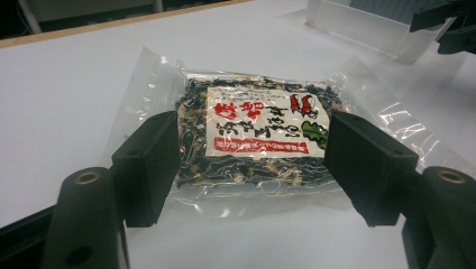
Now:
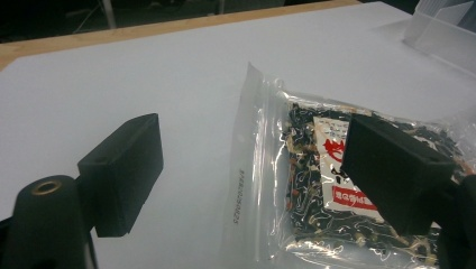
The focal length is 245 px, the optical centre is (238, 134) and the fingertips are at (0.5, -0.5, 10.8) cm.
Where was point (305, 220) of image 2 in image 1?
[187, 168]
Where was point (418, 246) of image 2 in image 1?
[287, 173]
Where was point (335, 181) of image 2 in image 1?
[217, 133]
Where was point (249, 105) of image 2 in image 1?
[142, 83]
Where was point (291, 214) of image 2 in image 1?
[178, 167]
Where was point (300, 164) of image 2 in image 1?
[188, 125]
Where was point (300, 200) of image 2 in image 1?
[184, 153]
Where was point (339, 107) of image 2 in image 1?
[233, 76]
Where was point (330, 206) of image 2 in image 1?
[211, 154]
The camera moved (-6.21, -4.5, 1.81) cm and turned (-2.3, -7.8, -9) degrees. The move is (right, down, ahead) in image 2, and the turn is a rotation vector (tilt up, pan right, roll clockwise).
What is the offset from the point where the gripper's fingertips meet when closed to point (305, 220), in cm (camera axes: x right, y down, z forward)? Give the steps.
Match in image 1: (187, 168)
Lens distortion: small
Without the rotation = (187, 168) rotated by (2.3, 7.8, 9) degrees = (217, 152)
Disparity in x = 217 - 305 = -88 px
Pixels from centre = 217 - 238 = -21 px
Depth = (focal length * move right - pixels from centre * move ahead) / disparity = (245 * (-6.21) - (-21) * 1.81) / (-88) = (-1521.45 - (-38.01)) / (-88) = -1483.44 / (-88) = 16.9 cm
Right of the camera = (x - centre x) * depth / focal length = (305 - 238) * 16.9 / 245 = 4.6 cm
Down from the camera = (y - centre y) * depth / focal length = (220 - 134) * 16.9 / 245 = 5.9 cm
From the fingertips = (right, down, depth) - fingertips = (4.6, 5.9, 16.9) - (0.5, -0.5, 10.8) = (4.1, 6.4, 6.1) cm
If I closed now, would that point be between the fingertips? no
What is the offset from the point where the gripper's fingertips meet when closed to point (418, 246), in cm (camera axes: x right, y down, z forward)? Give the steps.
Match in image 1: (287, 173)
Lens distortion: small
Without the rotation = (287, 173) rotated by (2.3, 7.8, 9) degrees = (316, 174)
Disparity in x = 316 - 418 = -102 px
Pixels from centre = 316 - 238 = 78 px
Depth = (focal length * move right - pixels from centre * move ahead) / disparity = (245 * (-6.21) - 78 * 1.81) / (-102) = (-1521.45 - 141.18) / (-102) = -1662.63 / (-102) = 16.3 cm
Right of the camera = (x - centre x) * depth / focal length = (418 - 238) * 16.3 / 245 = 12.0 cm
Down from the camera = (y - centre y) * depth / focal length = (246 - 134) * 16.3 / 245 = 7.5 cm
From the fingertips = (right, down, depth) - fingertips = (12.0, 7.5, 16.3) - (0.5, -0.5, 10.8) = (11.5, 8.0, 5.5) cm
If I closed now, would that point be between the fingertips? no
